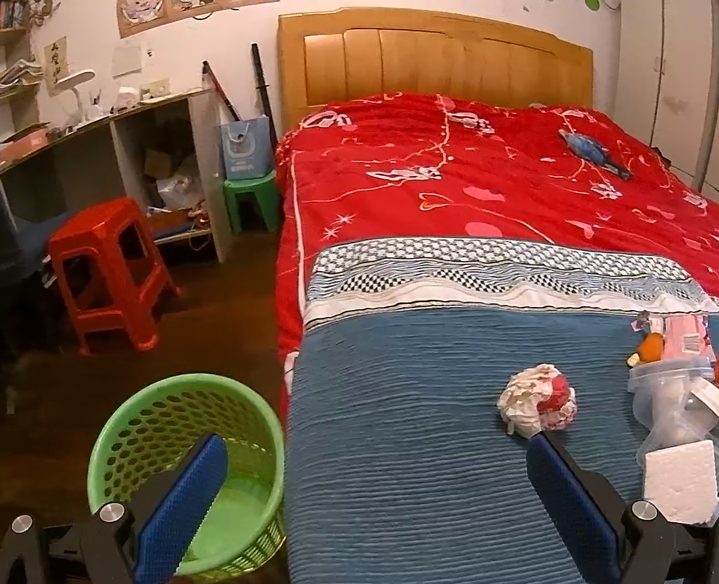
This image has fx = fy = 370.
Where along the depth axis is the point at (x=116, y=165), counting from the camera? I need it in m.
1.398
The point at (x=404, y=422) — depth? I need it in m.
0.274
Quick one: the point at (x=221, y=332) or the point at (x=433, y=328), which is farther out from the camera?
point at (x=221, y=332)
Is the separation between the point at (x=321, y=532) and the camera under 0.1 m?
no
